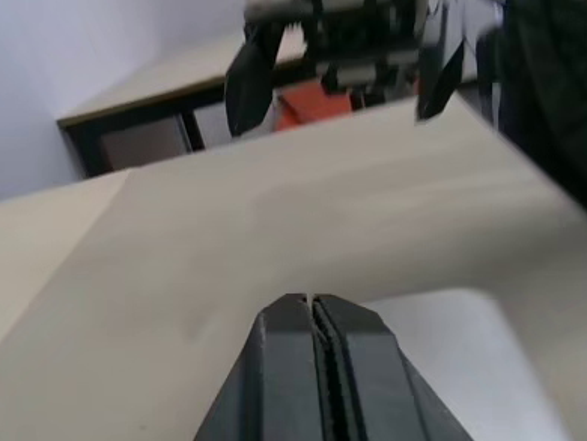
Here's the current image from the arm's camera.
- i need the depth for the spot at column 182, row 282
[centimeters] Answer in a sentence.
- The distance from the camera to the spot at column 182, row 282 is 42.6 centimeters.
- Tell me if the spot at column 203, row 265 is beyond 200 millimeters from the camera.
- yes
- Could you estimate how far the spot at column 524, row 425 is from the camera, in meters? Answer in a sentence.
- The spot at column 524, row 425 sits 0.226 meters from the camera.
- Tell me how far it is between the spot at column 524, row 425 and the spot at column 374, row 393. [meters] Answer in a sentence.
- The distance of the spot at column 524, row 425 from the spot at column 374, row 393 is about 0.189 meters.
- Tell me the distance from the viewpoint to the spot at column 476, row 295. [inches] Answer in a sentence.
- The estimated depth of the spot at column 476, row 295 from the camera is 12.6 inches.
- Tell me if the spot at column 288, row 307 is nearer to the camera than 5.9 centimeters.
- no
